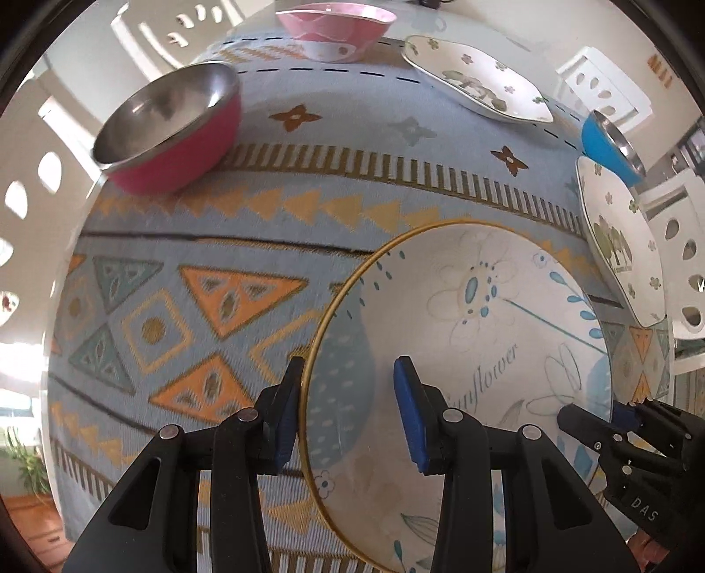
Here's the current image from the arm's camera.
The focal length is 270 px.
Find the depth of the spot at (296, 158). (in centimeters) 17.6 cm
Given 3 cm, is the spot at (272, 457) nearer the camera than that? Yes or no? no
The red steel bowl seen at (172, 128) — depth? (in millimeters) 150 mm
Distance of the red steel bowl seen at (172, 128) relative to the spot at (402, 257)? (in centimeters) 20.1 cm
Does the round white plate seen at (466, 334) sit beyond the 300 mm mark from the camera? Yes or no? no
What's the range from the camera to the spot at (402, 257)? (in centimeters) 12.6 cm
